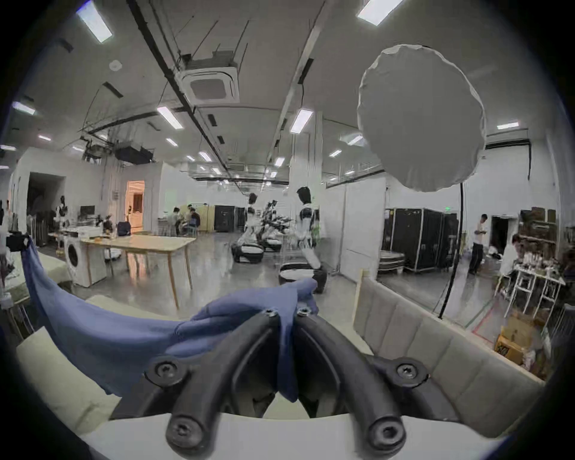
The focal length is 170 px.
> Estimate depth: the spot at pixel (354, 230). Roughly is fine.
approximately 2.8 m
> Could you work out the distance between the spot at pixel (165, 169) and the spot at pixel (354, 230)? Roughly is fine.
approximately 7.2 m
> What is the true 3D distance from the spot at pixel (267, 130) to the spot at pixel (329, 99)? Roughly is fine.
approximately 3.2 m
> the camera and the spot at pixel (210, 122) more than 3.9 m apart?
yep
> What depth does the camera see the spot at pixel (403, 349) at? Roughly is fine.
approximately 0.5 m
